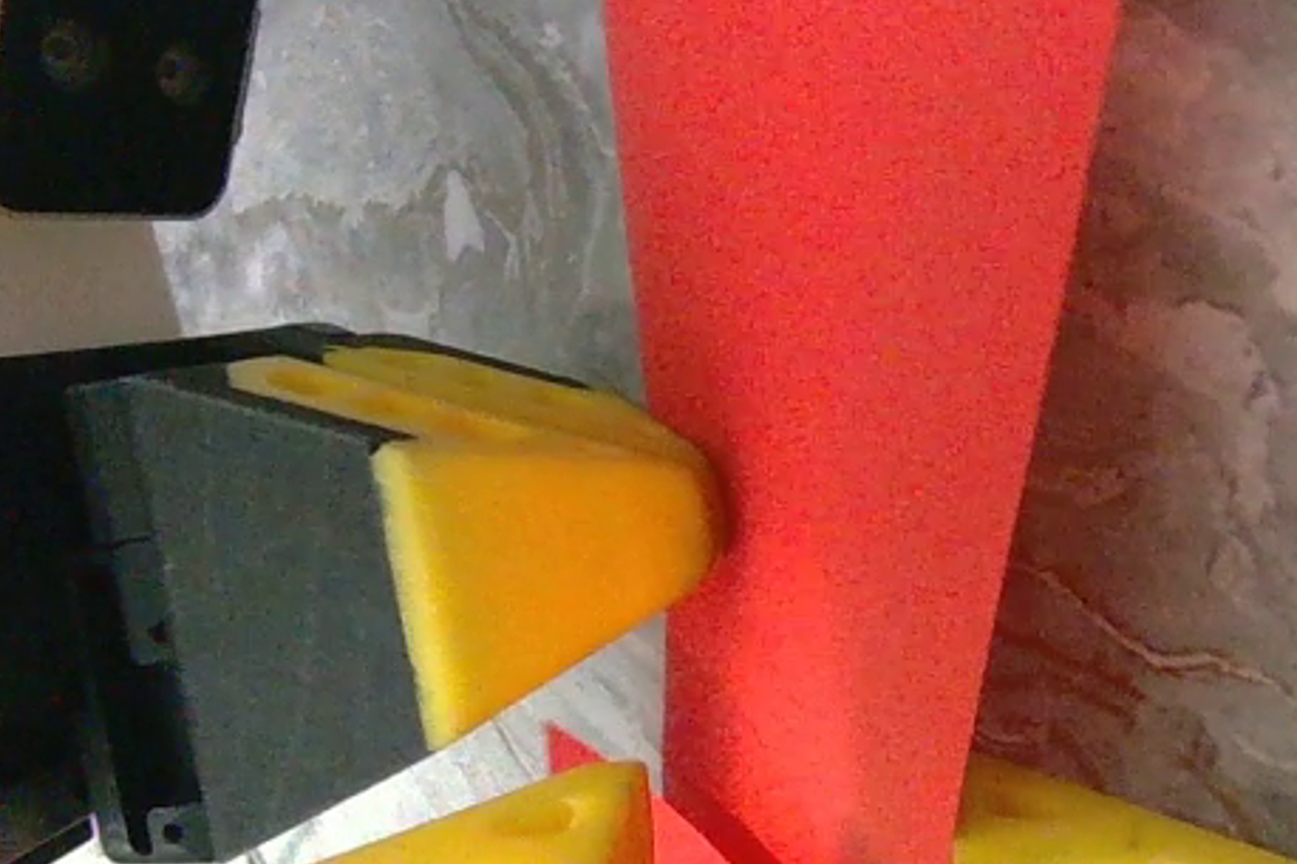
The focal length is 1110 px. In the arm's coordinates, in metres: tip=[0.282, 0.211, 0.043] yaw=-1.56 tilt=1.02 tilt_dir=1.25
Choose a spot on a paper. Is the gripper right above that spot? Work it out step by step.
Paper: at (862, 83)
Going straight down, the gripper lands at: (1024, 719)
Gap right in the picture ~ -0.016 m
Gap up in the picture ~ 0.062 m
Picture right, in the arm's axes = (cos(yaw), sin(yaw)) = (cos(-1.56), sin(-1.56)) = (0.011, -1.000)
Picture up, in the arm's axes = (-sin(yaw), cos(yaw)) = (1.000, 0.011)
Move = gap right * picture right + gap up * picture up = -0.016 * (0.011, -1.000) + 0.062 * (1.000, 0.011) = (0.062, 0.017) m
New position = tip + move = (0.282, 0.211) + (0.062, 0.017) = (0.344, 0.228) m
Distance to move = sqrt(0.062**2 + 0.017**2) = 0.064 m
Lined up (within 0.02 m)? 0.064 >= 0.02, so no
